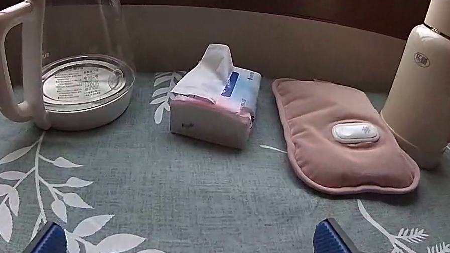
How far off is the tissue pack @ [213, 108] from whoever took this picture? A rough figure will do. 34 centimetres
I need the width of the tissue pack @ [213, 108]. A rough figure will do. 10 centimetres
